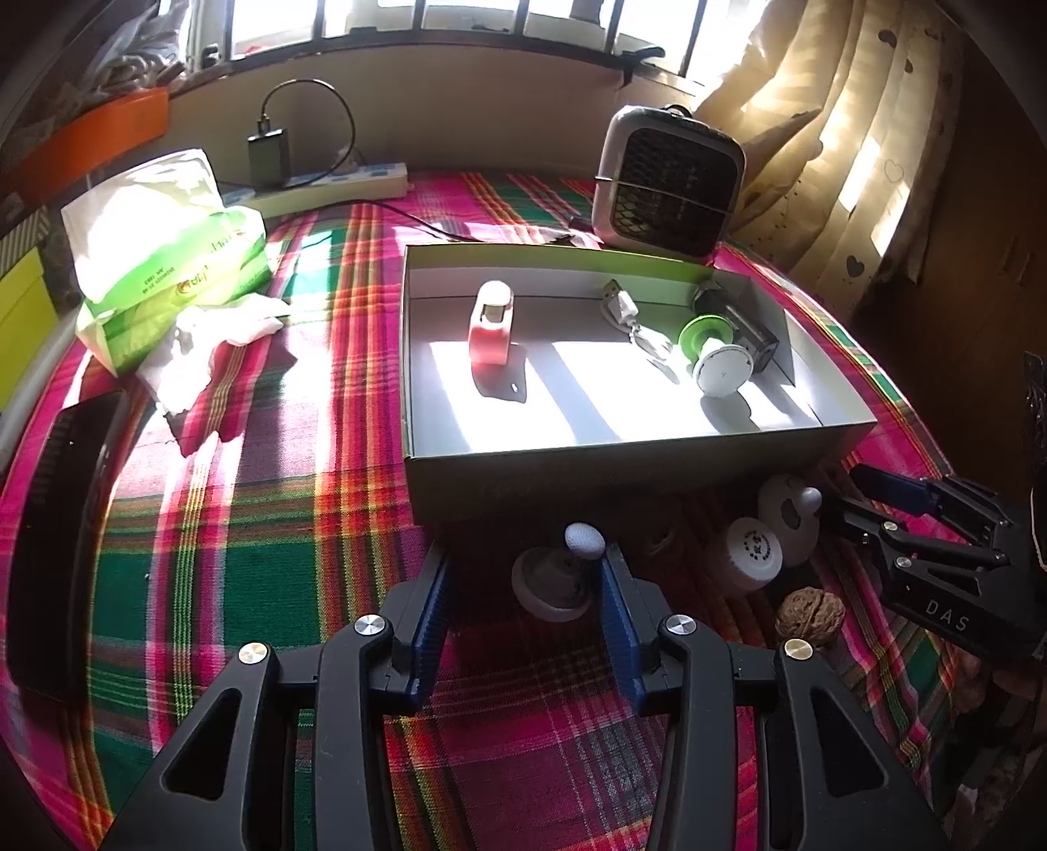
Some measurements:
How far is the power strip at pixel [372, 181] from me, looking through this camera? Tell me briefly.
I'd say 32.6 cm.

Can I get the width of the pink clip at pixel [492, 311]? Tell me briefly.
roughly 1.8 cm

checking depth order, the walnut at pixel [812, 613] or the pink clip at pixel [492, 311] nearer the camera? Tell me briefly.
The walnut is nearer.

